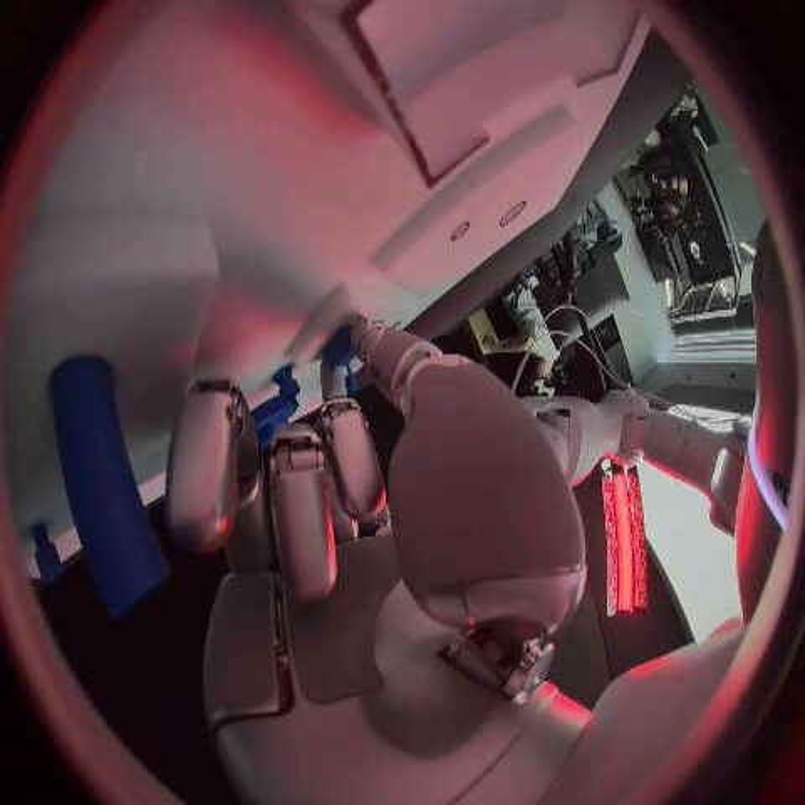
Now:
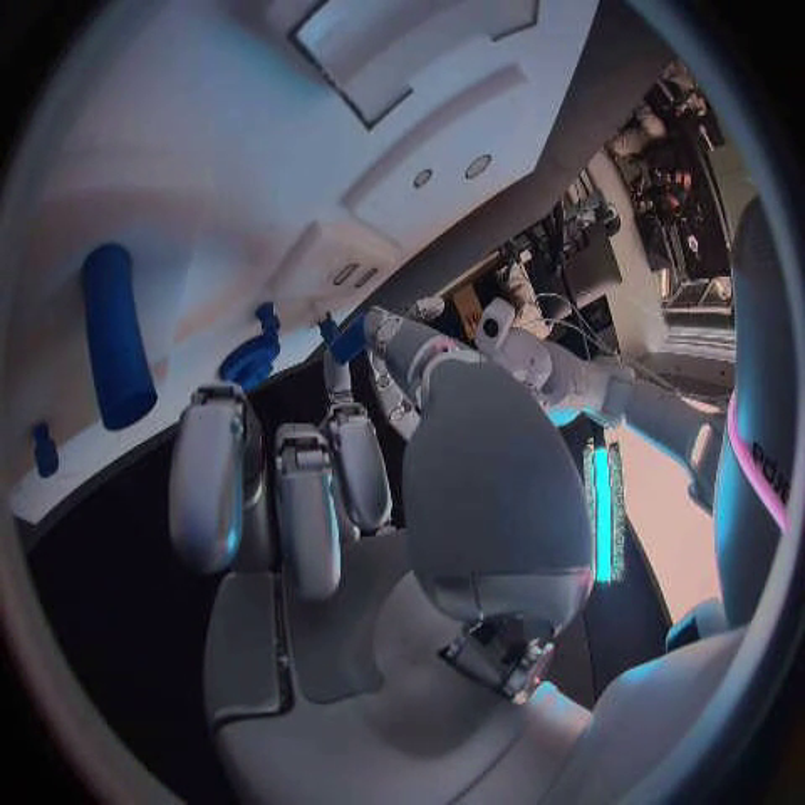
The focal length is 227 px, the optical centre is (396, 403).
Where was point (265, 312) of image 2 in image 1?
[283, 377]
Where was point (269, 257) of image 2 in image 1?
[289, 323]
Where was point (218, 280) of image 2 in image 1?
[231, 354]
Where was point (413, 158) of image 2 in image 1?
[455, 211]
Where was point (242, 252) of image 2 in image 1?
[258, 322]
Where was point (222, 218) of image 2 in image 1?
[233, 288]
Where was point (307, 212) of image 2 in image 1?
[334, 273]
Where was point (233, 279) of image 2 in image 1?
[248, 349]
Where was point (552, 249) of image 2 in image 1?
[563, 277]
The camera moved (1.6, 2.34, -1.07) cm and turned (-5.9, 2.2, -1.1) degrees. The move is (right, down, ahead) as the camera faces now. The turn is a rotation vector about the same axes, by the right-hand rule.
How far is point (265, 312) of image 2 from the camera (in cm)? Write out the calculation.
Match in image 1: (283, 377)
Lens distortion: too large to triangulate
Depth by eye ≈ 14.5 cm
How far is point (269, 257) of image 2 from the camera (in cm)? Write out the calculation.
Match in image 1: (289, 323)
Lens distortion: too large to triangulate
Depth by eye ≈ 10.6 cm
